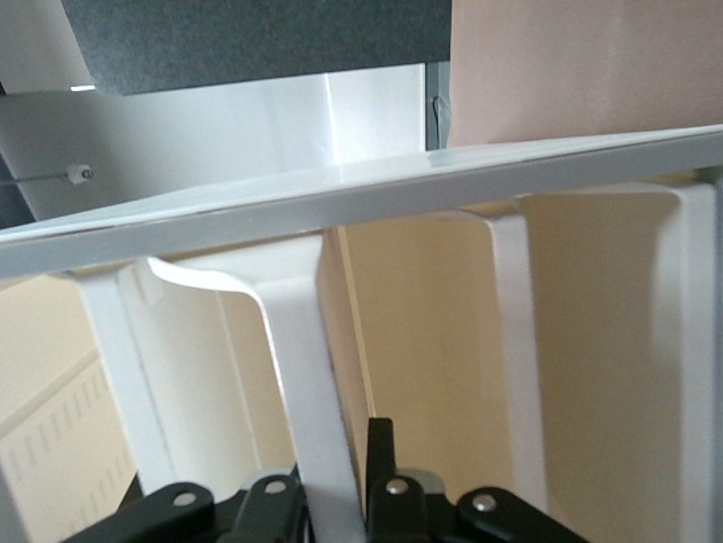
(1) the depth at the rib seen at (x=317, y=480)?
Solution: around 4.8 in
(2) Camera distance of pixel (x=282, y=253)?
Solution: around 5.7 in
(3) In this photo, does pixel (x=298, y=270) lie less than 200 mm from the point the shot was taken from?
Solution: yes
